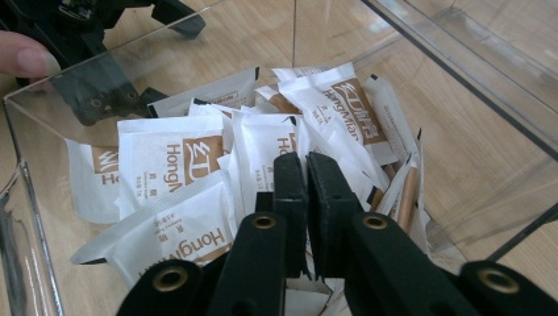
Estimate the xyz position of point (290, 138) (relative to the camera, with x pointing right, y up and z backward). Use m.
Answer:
(0.006, 0.009, -0.144)

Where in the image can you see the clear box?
[461, 99]

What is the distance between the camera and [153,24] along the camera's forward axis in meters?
0.277

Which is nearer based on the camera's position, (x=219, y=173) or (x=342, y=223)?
(x=342, y=223)

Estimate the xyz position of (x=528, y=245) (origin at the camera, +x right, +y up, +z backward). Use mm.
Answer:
(156, -55, -177)

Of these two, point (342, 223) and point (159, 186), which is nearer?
point (342, 223)

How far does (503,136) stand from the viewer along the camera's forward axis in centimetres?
21.2

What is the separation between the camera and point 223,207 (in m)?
0.118

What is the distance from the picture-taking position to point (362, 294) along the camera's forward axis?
0.216ft

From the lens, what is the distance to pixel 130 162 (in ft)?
0.435

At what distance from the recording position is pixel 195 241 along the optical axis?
0.116 m

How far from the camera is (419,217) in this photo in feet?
0.397

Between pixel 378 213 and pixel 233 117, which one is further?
pixel 233 117

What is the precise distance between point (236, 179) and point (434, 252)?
0.134 metres

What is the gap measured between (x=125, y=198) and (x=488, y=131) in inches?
9.71

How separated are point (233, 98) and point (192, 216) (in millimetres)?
85

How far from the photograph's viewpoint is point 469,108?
0.224 metres

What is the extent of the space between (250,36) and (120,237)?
0.165m
